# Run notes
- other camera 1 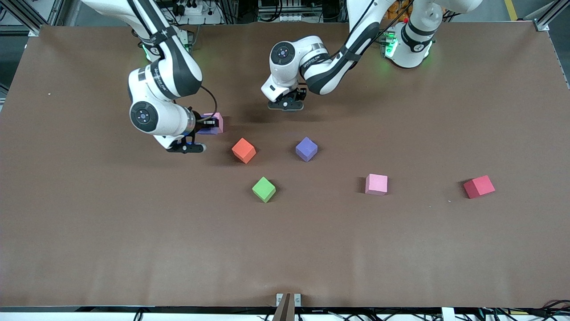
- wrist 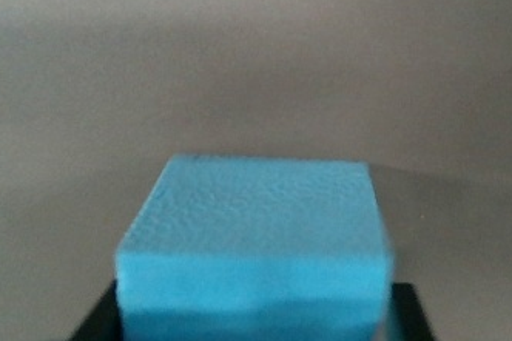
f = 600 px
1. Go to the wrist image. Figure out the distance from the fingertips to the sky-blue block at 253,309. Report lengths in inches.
1.8
